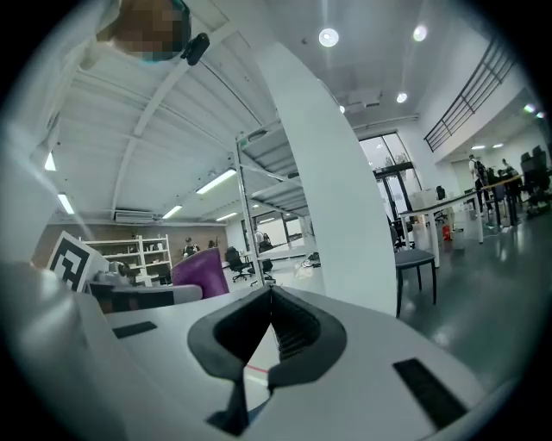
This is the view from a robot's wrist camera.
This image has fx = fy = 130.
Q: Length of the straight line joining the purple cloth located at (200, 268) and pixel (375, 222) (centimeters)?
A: approx 47.7 centimeters
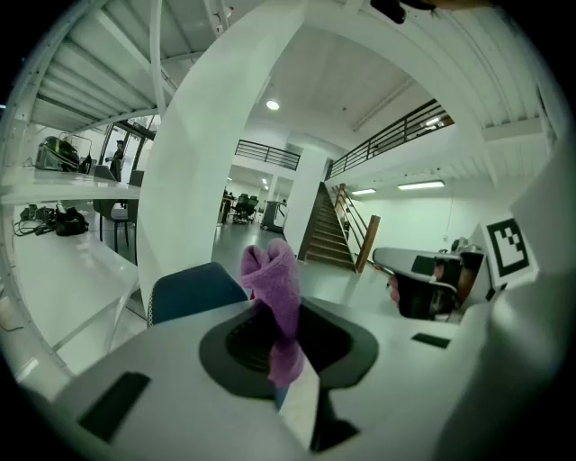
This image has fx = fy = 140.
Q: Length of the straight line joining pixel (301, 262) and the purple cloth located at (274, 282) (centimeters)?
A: approx 231.7 centimeters
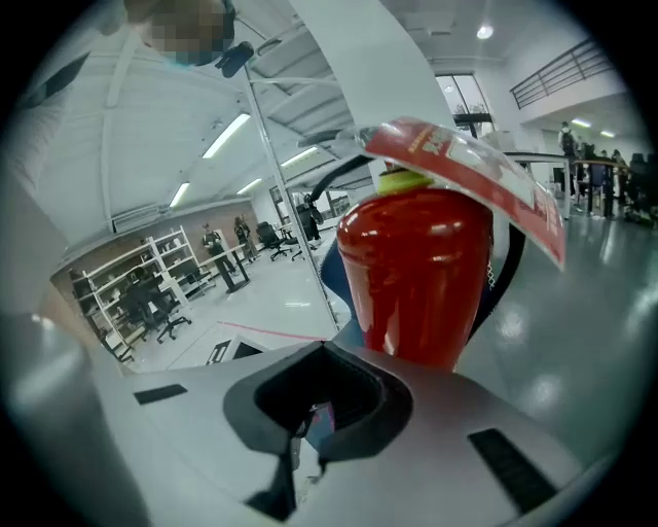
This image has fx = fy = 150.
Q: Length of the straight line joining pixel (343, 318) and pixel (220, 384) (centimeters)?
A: approx 102.7 centimeters
